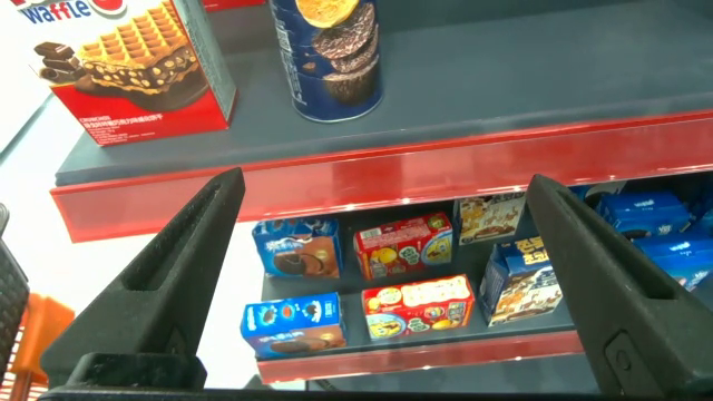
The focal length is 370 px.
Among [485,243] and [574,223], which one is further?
[485,243]

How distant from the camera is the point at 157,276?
0.274 feet

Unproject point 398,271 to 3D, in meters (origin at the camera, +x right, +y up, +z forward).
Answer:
(0.061, -0.096, 0.532)

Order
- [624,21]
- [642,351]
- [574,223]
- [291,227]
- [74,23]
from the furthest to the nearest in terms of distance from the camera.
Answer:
[291,227] > [624,21] > [74,23] > [574,223] > [642,351]

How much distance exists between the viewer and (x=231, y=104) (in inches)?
9.55

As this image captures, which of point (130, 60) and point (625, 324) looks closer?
point (625, 324)

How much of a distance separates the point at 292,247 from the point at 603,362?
452mm

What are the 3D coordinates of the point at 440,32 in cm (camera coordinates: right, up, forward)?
(6.5, 13.4, 28.2)

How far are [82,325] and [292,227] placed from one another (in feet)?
1.420

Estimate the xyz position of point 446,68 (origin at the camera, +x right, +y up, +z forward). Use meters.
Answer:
(0.062, 0.094, 0.249)

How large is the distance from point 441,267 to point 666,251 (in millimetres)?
264

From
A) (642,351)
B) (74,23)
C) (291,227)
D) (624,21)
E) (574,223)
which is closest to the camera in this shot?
(642,351)

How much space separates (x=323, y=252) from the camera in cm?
51.7

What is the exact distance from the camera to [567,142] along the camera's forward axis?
20.7cm

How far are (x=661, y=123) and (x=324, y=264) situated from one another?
42.0 cm

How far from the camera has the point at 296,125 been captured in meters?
0.226

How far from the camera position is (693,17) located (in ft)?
0.848

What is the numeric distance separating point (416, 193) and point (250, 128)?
0.364ft

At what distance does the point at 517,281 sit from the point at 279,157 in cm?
30.8

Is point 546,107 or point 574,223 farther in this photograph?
point 546,107

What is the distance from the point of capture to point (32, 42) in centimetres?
18.1

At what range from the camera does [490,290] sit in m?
0.441

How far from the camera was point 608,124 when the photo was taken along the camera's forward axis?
0.666 ft
